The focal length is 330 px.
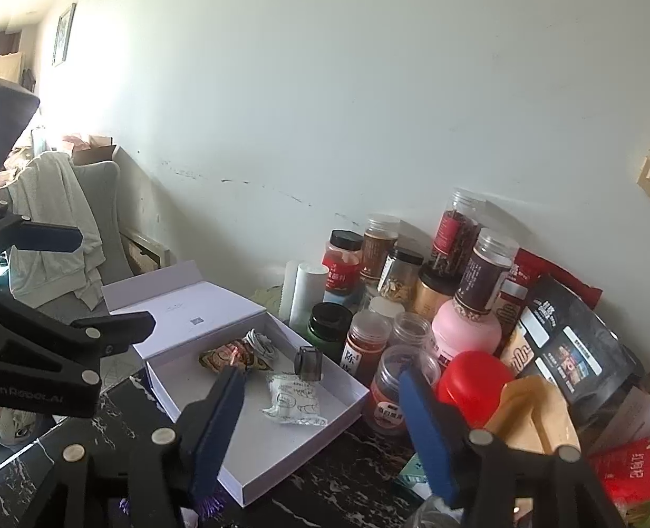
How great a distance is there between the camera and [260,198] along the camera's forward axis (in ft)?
2.347

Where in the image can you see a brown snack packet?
(225, 358)

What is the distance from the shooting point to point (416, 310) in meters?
0.526

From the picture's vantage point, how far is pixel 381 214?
1.900 ft

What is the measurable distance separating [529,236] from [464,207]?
128 mm

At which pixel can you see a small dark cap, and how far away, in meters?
[308, 363], 0.440 meters

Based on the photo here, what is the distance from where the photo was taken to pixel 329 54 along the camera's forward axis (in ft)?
1.734

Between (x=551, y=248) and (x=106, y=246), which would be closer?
(x=551, y=248)

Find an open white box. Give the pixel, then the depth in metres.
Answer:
(302, 455), 0.344 metres

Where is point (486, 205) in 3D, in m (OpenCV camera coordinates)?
(0.267, -0.100, 0.486)

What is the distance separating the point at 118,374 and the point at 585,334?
3.262ft

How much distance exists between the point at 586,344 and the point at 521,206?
256 mm

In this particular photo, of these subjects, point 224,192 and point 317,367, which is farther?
point 224,192

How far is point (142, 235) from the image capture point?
40.49 inches

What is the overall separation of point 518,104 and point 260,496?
0.666 m

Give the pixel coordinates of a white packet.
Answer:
(291, 400)

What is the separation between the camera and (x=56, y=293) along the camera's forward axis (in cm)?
71.6

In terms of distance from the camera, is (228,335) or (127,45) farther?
(127,45)

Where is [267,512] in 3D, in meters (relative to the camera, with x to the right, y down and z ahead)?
(-0.067, 0.286, 0.288)

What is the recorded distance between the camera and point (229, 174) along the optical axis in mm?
742

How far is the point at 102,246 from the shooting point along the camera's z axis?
0.860 meters
